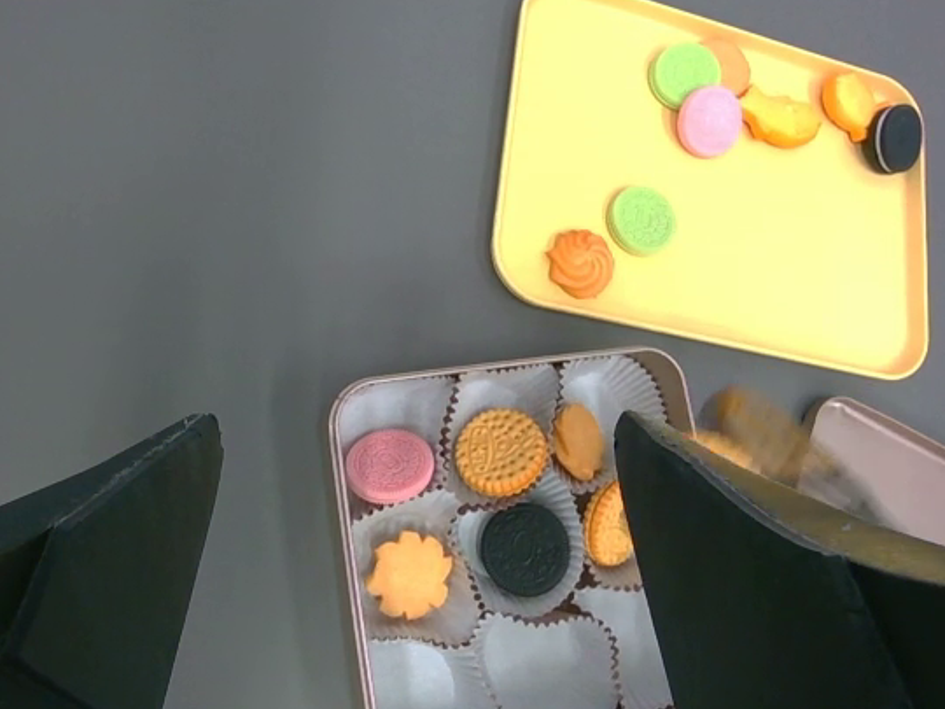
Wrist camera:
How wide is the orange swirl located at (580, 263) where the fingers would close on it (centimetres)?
3.9 cm
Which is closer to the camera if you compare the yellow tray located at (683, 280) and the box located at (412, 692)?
the box
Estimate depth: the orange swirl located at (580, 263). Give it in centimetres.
39.7 cm
